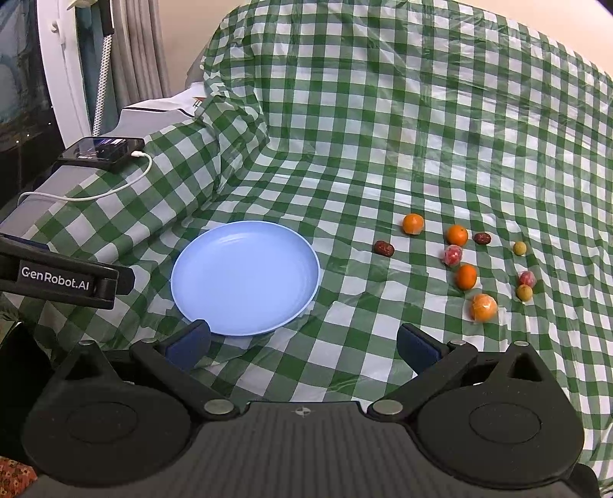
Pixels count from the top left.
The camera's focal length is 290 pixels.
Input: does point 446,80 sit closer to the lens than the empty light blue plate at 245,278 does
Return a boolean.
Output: False
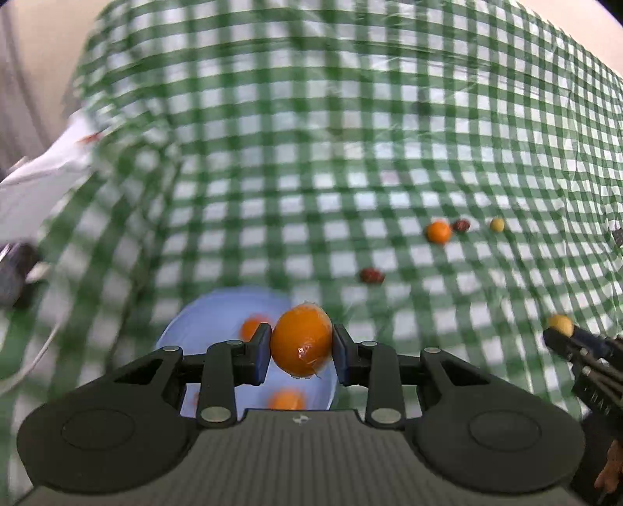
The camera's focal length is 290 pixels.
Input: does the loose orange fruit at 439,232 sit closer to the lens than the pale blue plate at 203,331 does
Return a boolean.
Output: False
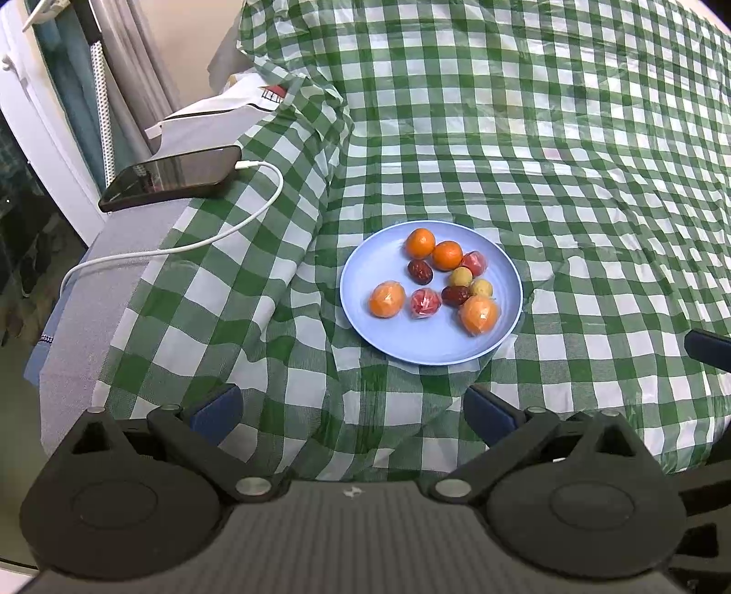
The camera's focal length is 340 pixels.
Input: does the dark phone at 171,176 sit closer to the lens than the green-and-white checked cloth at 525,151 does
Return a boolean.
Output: True
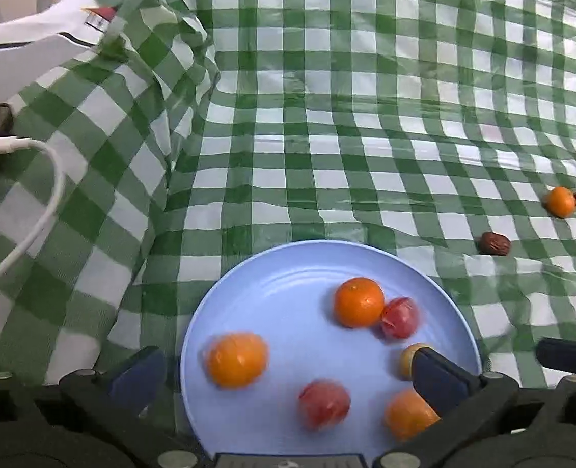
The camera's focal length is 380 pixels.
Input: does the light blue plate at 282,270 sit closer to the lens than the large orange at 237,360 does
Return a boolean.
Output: False
